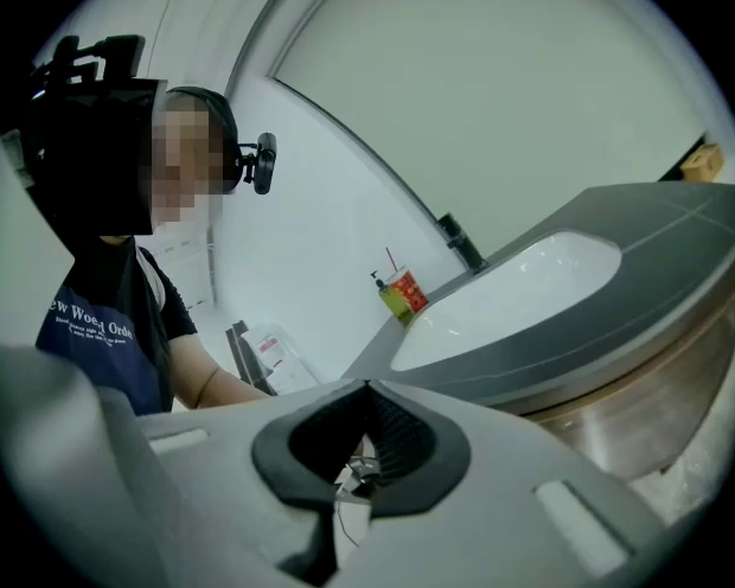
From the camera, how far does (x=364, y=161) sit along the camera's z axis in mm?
613

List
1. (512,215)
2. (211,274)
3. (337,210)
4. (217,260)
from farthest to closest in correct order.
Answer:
(211,274) → (217,260) → (337,210) → (512,215)

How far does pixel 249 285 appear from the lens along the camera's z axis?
162.7 cm

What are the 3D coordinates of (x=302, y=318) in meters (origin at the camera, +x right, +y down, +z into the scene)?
(-0.487, 0.184, 1.296)

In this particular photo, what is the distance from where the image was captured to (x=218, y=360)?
2857 millimetres

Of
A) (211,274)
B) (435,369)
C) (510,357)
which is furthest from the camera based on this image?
(211,274)

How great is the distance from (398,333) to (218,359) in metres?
4.080

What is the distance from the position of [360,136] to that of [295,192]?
433 mm

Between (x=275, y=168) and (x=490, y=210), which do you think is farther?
(x=275, y=168)

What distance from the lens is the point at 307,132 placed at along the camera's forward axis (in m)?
0.641

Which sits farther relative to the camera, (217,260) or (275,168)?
(217,260)

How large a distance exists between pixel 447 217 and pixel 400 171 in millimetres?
437

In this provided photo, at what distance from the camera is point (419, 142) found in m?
0.586

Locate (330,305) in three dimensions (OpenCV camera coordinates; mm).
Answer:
(-224, 68, 1053)

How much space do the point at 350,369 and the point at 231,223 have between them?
1.748 metres

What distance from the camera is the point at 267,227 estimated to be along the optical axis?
3.550ft

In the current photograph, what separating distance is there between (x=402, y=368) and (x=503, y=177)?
738 mm

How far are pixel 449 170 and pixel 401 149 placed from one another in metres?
0.227

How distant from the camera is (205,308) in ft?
10.105

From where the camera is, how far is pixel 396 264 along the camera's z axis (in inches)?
28.24

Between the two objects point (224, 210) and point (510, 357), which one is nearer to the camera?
point (510, 357)

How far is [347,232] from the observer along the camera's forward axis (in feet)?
2.541

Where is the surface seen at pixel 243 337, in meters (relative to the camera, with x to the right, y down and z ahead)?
(-1.213, 0.426, 1.520)
